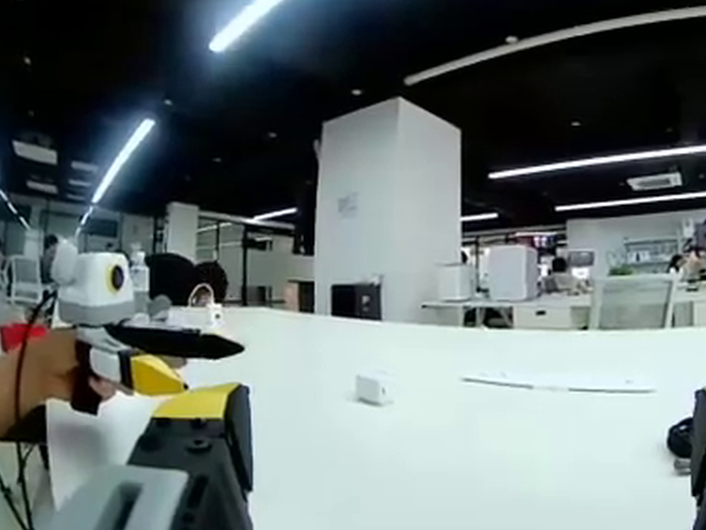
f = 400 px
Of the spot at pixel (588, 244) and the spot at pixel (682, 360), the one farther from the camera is the spot at pixel (588, 244).
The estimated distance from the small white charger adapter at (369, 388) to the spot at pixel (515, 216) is 5010 millimeters.
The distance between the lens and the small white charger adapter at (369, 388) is 507 millimeters.
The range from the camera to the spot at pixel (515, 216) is 4956 millimeters.
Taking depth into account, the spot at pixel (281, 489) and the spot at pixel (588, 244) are 5281 millimeters apart.
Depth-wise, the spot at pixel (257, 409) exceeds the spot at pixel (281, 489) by 191 millimeters.
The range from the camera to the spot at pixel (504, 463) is 283 millimeters.
